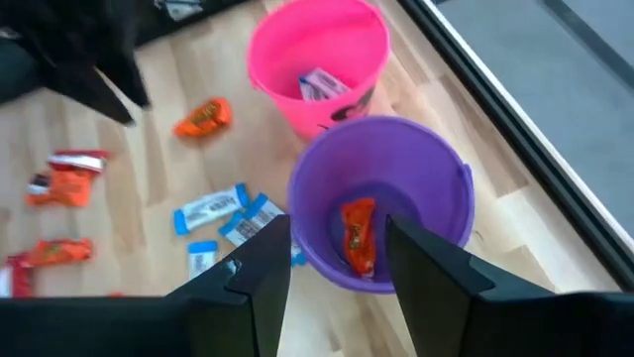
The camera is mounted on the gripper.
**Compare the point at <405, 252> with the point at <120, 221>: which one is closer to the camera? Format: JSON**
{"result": "point at <405, 252>"}

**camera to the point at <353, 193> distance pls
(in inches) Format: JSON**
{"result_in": 14.8}

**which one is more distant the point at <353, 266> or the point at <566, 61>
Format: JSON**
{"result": "point at <566, 61>"}

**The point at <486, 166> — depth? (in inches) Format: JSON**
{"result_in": 14.7}

